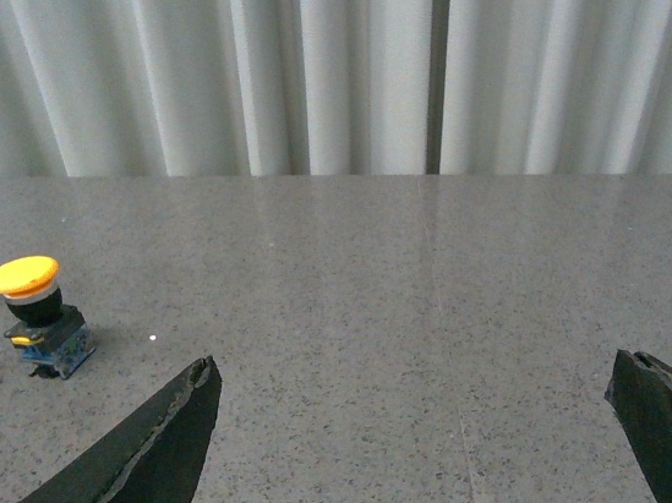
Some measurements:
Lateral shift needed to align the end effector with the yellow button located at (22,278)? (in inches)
8.5 to the left

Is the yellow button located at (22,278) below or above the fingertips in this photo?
above

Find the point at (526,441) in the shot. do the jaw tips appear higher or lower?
higher

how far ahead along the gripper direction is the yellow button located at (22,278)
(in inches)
6.8

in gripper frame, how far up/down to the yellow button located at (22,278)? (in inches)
3.5 down

